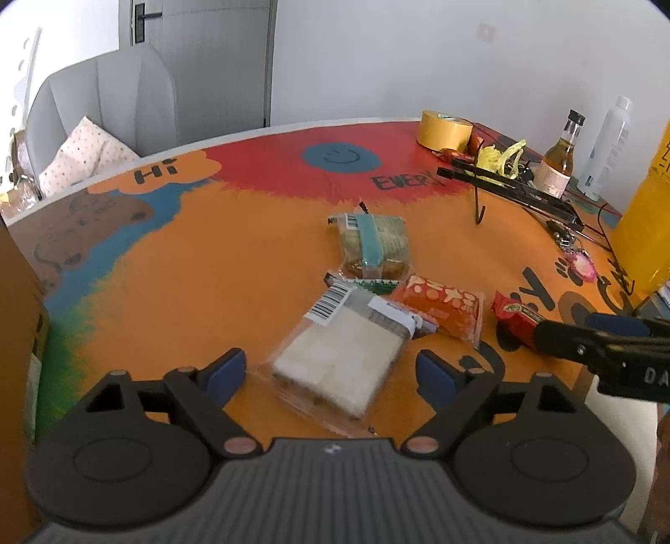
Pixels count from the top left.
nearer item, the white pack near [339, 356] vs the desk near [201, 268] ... white pack
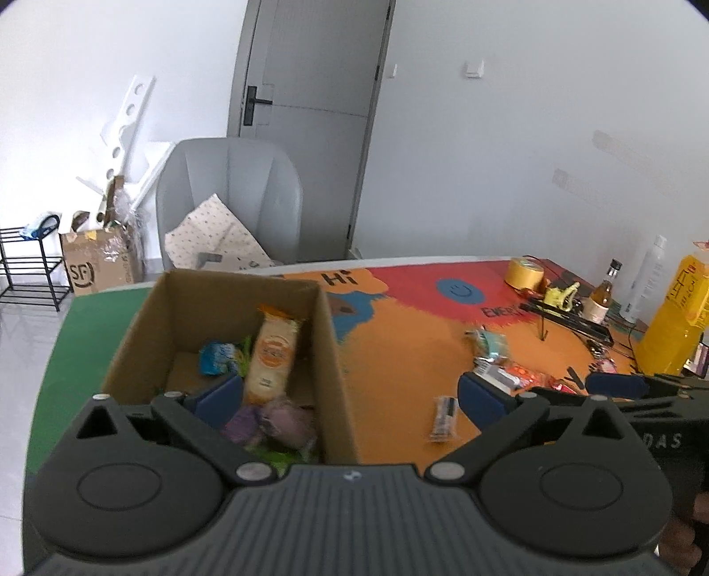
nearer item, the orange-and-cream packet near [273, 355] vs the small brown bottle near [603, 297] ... orange-and-cream packet
